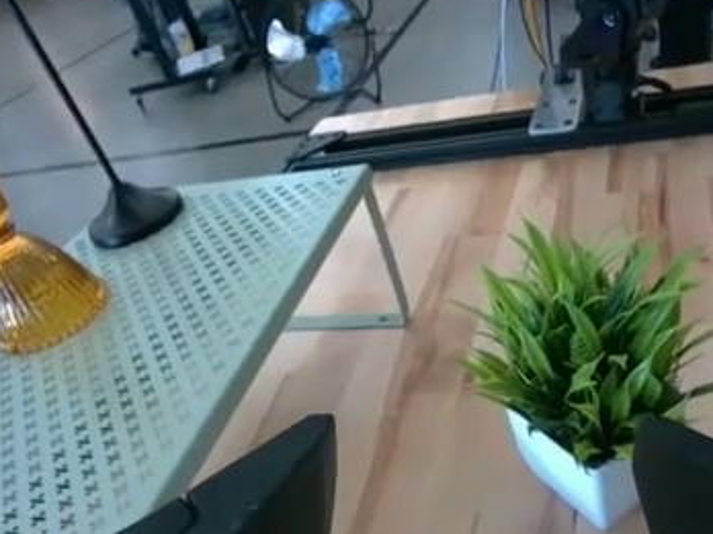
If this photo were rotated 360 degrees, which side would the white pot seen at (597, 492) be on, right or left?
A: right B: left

A

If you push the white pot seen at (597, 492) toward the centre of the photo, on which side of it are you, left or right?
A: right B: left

A

